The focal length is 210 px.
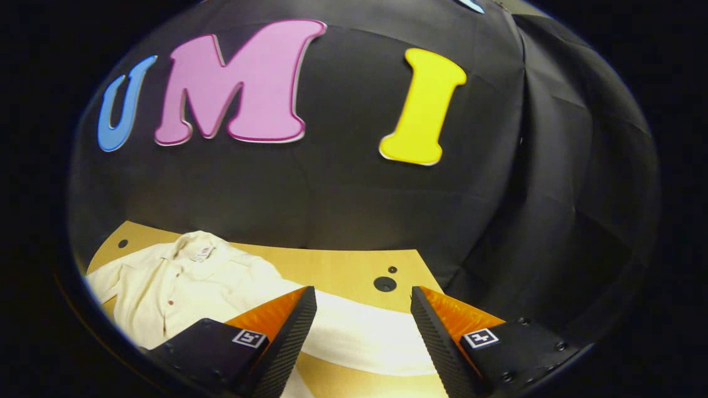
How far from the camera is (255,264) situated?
395 millimetres

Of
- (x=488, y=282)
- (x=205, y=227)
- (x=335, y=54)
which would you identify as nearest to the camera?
(x=335, y=54)

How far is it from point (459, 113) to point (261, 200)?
529mm

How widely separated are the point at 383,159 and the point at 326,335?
415 millimetres

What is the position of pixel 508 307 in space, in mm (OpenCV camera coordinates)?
(527, 422, 434)

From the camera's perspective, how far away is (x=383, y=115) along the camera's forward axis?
1.221 ft

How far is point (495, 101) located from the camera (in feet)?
1.304

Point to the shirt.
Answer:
(172, 286)

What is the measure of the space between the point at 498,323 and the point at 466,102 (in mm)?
520

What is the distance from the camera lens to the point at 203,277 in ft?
1.046

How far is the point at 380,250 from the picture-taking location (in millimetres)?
570

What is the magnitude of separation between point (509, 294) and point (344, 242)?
0.598 meters

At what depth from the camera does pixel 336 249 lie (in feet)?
1.777

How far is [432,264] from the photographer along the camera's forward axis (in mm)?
645

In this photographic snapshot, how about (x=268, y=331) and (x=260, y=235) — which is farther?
(x=260, y=235)

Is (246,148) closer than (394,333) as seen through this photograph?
No

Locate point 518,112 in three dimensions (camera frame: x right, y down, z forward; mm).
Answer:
(524, -327, 423)

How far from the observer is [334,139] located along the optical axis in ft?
1.241
